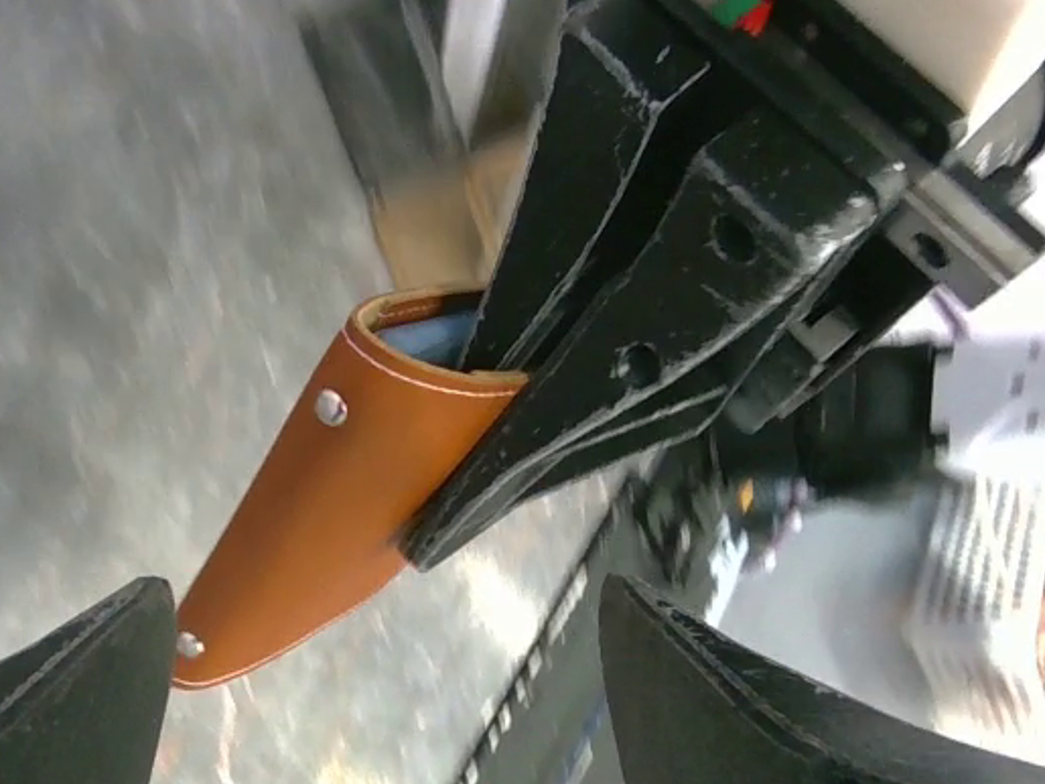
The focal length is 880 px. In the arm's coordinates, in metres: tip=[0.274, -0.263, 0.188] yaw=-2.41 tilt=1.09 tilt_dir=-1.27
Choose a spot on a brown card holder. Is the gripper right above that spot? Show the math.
Brown card holder: at (388, 419)
Spot straight below the gripper: (233, 576)
Offset right in the picture ≈ 0.007 m
Offset up in the picture ≈ 0.030 m
Picture right, in the arm's axes = (cos(yaw), sin(yaw)) = (cos(-2.41), sin(-2.41)) = (-0.744, -0.668)
Picture up, in the arm's axes = (-sin(yaw), cos(yaw)) = (0.668, -0.744)
Move = offset right × picture right + offset up × picture up = 0.007 × (-0.744, -0.668) + 0.030 × (0.668, -0.744) = (0.015, -0.027) m
New position = tip + move = (0.274, -0.263) + (0.015, -0.027) = (0.289, -0.290) m
Length of the move = √(0.015² + (-0.027)²) = 0.031 m
Lined up (within 0.02 m)? 0.031 ≥ 0.02, so no
